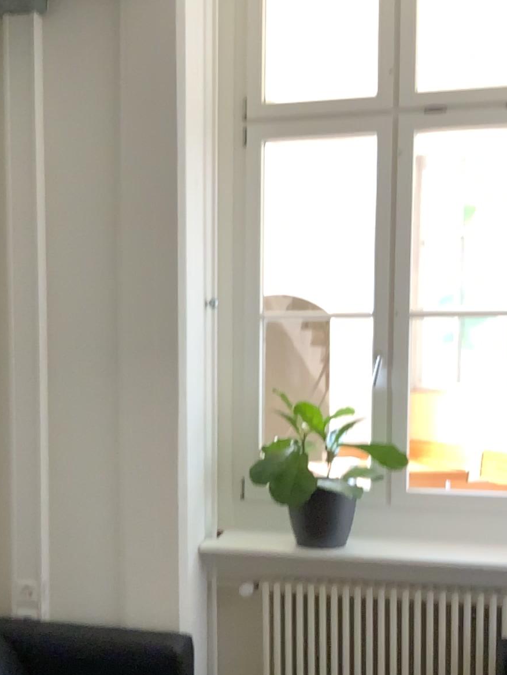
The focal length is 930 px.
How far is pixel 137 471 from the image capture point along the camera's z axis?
3.47 meters

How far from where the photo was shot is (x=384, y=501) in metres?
3.75

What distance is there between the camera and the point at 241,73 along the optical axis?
397 cm

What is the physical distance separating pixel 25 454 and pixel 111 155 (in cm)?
118

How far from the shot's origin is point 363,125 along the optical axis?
3856 mm

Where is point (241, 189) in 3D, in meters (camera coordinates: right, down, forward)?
(-0.05, -0.63, 3.99)

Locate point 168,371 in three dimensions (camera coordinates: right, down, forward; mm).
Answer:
(-317, 127, 3436)

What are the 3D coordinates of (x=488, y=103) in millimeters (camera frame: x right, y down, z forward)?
(921, -915, 3753)

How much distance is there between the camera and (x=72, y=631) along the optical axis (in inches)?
128

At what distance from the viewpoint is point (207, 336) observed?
3.94 meters

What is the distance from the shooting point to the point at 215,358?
397 centimetres

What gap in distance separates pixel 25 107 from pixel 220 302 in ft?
3.63

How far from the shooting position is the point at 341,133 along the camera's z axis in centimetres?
389

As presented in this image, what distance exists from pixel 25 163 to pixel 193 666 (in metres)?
2.17

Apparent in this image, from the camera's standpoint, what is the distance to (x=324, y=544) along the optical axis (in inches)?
143
